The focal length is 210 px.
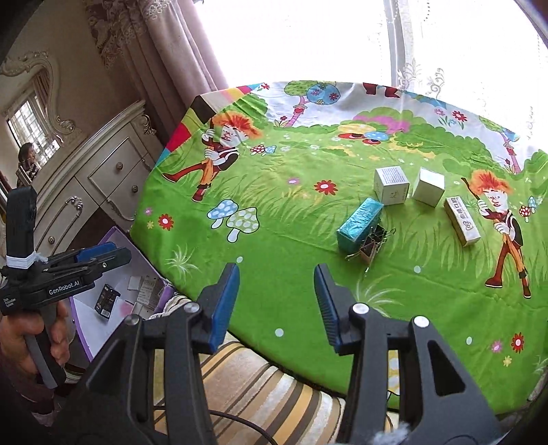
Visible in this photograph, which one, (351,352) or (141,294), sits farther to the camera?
(141,294)

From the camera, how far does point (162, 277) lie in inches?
11.23

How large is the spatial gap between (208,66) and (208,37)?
0.387ft

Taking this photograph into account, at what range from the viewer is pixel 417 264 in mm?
211

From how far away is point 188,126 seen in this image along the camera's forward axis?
0.431 meters

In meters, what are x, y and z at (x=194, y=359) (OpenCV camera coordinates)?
(-0.027, 0.048, 0.052)

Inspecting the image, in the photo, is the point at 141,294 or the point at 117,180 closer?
the point at 141,294

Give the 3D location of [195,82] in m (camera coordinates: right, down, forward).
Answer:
(-0.255, -0.405, 0.529)

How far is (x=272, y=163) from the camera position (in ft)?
1.344

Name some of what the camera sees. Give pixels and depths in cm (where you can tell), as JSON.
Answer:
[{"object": "green cartoon cloth", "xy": [291, 246], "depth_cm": 27.5}, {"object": "long cream box", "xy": [461, 221]}, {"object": "teal box", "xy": [360, 223], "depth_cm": 23.6}, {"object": "striped cushion", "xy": [257, 387], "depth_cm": 13.5}]

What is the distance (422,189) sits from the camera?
0.251m

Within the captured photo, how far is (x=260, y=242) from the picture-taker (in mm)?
289

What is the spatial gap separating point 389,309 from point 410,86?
1.869 ft

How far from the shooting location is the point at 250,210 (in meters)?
0.335

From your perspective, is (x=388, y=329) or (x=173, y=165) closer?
(x=388, y=329)

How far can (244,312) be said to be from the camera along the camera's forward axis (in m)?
0.228

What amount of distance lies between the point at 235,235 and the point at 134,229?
0.786 ft

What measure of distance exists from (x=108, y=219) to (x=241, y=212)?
23.64 inches
